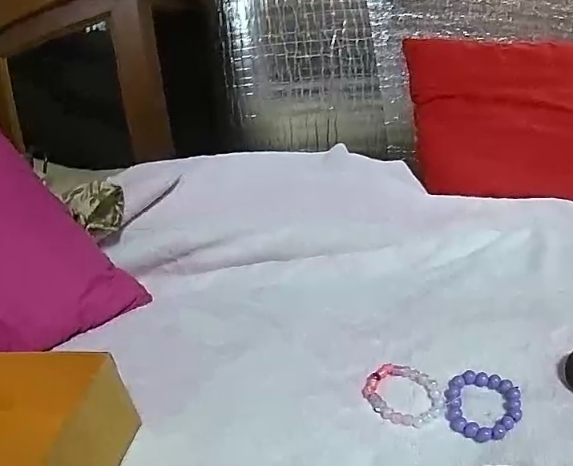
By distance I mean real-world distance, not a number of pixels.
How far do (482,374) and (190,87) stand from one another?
87.4 centimetres

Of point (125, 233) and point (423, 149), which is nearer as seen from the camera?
point (125, 233)

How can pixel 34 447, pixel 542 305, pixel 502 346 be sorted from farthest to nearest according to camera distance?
pixel 542 305
pixel 502 346
pixel 34 447

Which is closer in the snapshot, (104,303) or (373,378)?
(373,378)

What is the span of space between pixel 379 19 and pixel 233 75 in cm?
33.5

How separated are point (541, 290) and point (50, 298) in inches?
18.87

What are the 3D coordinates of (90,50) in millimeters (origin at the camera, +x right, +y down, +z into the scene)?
(-373, -378, 870)

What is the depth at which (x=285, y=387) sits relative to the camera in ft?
1.112

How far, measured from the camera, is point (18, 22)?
0.855 m

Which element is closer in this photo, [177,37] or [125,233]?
[125,233]

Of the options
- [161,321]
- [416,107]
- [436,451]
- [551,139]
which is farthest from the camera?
[416,107]

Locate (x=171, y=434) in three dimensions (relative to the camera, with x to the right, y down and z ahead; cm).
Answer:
(-7.9, 13.2, 30.5)

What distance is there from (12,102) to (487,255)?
96.8 centimetres

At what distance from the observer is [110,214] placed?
601 millimetres

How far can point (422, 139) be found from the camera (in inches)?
33.91

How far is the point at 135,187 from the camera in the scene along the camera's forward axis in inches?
26.18

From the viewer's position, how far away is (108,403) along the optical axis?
0.281 m

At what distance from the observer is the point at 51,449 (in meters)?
0.222

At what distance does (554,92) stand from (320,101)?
48.3cm

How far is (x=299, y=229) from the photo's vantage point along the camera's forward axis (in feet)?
1.961

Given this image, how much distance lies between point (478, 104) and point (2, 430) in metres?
0.870

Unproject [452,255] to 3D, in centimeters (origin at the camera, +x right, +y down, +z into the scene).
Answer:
(18.2, 1.9, 52.5)

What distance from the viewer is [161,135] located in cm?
93.4
